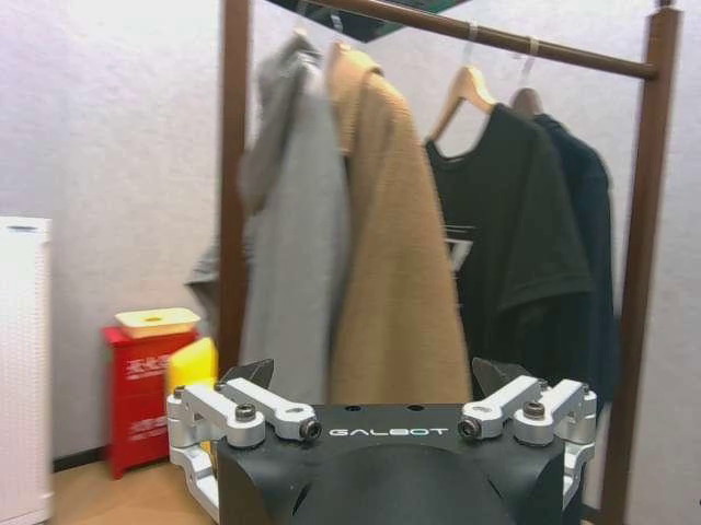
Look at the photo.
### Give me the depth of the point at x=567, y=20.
Close to 1.457 m.

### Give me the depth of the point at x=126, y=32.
Close to 1.733 m.

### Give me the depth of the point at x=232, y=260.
Close to 0.581 m.

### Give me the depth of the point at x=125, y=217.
Close to 1.832 m.

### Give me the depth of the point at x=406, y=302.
Close to 0.387 m.

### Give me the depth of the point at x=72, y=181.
Close to 1.694 m.

